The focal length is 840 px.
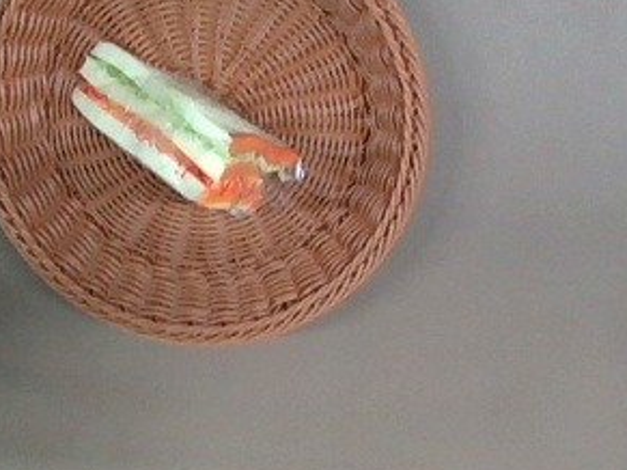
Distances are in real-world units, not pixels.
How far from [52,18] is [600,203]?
1.319ft

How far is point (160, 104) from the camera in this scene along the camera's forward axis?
0.501 m

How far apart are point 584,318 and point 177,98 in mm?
346

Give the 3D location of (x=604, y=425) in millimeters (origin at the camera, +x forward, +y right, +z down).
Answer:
(651, 228, 150)

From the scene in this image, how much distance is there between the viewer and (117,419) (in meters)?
0.648

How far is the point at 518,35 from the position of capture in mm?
575

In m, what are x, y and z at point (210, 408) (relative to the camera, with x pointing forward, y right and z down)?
(0.647, -0.080, 0.134)

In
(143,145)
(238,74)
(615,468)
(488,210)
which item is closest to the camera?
(143,145)

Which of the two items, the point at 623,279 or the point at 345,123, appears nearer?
the point at 345,123

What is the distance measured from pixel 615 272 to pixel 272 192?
26.2cm

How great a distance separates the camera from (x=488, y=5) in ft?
1.871

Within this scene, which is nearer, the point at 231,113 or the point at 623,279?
the point at 231,113

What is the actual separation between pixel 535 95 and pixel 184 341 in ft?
0.979

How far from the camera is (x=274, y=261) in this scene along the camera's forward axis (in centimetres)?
60.0

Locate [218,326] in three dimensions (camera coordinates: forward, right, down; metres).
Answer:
(0.580, -0.065, 0.063)

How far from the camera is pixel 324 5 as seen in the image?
555mm

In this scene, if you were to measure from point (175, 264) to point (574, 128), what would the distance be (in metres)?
0.301

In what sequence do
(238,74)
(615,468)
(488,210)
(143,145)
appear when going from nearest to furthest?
1. (143,145)
2. (238,74)
3. (488,210)
4. (615,468)

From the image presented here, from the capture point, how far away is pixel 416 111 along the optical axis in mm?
540

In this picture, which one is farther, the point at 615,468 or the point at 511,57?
the point at 615,468

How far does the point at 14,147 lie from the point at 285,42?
0.194 meters

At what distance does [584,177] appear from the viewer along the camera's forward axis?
1.972ft

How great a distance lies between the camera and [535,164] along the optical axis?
0.598 m
